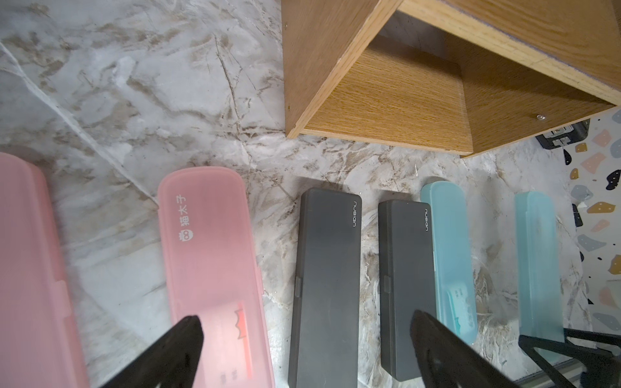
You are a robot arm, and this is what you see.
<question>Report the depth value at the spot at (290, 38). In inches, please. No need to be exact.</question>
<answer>9 in</answer>
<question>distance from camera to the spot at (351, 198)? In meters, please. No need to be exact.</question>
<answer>0.25 m</answer>
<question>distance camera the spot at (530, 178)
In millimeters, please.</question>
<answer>446 mm</answer>
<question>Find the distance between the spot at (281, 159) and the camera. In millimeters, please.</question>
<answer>250 mm</answer>
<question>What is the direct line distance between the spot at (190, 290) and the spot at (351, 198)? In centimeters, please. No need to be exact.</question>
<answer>18 cm</answer>
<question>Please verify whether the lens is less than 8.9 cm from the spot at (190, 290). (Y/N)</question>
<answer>N</answer>
